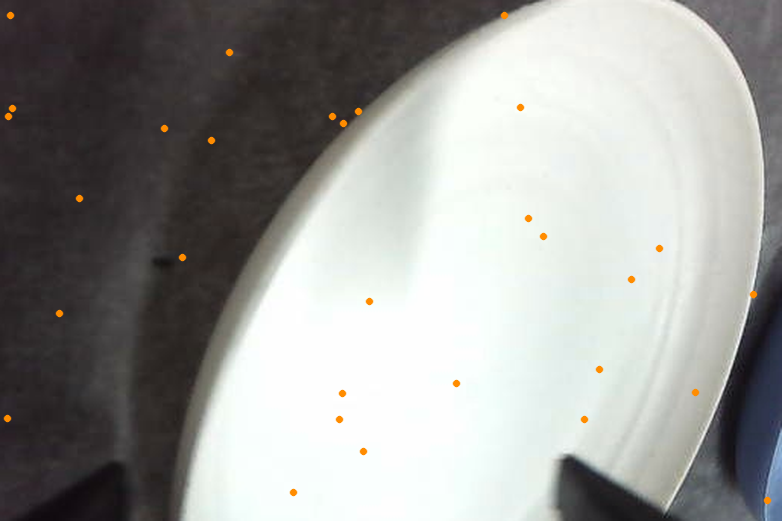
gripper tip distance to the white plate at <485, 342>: 7.3 centimeters
